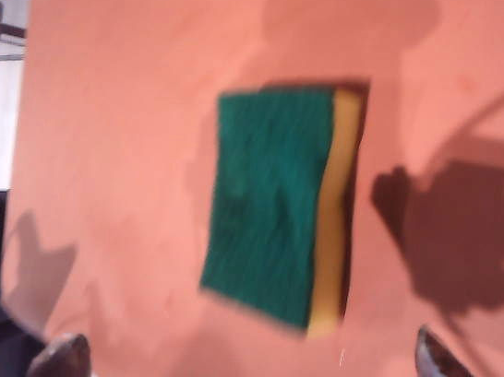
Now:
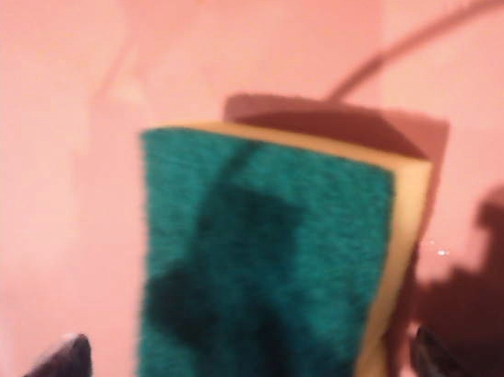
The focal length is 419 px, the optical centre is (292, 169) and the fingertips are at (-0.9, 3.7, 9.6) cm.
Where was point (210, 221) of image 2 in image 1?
[251, 138]
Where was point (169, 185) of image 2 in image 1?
[231, 122]
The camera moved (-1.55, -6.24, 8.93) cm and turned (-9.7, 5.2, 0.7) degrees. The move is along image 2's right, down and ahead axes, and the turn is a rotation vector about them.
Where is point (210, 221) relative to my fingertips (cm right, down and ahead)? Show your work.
In image 1: (251, 138)
Lens distortion: small
Corrected for the turn = (251, 138) rotated by (9.7, -5.2, -0.7) degrees = (210, 65)
Parallax in y = 65 − 221 = -156 px
Pixels from centre = 65 − 169 = -104 px
Depth = (focal length × move down − pixels from centre × move ahead) / parallax = (419 × (-6.24) − (-104) × 8.93) / (-156) = (-2614.56 − (-928.72)) / (-156) = -1685.84 / (-156) = 10.8 cm
Right of the camera = (x − centre x) × depth / focal length = (210 − 292) × 10.8 / 419 = -2.1 cm
Down from the camera = (y − centre y) × depth / focal length = (221 − 169) × 10.8 / 419 = 1.3 cm
From the fingertips = (right, down, depth) − fingertips = (-2.1, 1.3, 10.8) − (-0.9, 3.7, 9.6) = (-1.2, -2.4, 1.2) cm
Between the fingers? no
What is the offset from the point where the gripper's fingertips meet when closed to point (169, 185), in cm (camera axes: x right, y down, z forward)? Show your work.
In image 1: (231, 122)
Lens distortion: small
Corrected for the turn = (231, 122) rotated by (9.7, -5.2, -0.7) degrees = (188, 48)
Parallax in y = 48 − 185 = -137 px
Pixels from centre = 48 − 169 = -121 px
Depth = (focal length × move down − pixels from centre × move ahead) / parallax = (419 × (-6.24) − (-121) × 8.93) / (-137) = (-2614.56 − (-1080.53)) / (-137) = -1534.03 / (-137) = 11.2 cm
Right of the camera = (x − centre x) × depth / focal length = (169 − 292) × 11.2 / 419 = -3.3 cm
Down from the camera = (y − centre y) × depth / focal length = (185 − 169) × 11.2 / 419 = 0.4 cm
From the fingertips = (right, down, depth) − fingertips = (-3.3, 0.4, 11.2) − (-0.9, 3.7, 9.6) = (-2.4, -3.3, 1.6) cm
Between the fingers? no
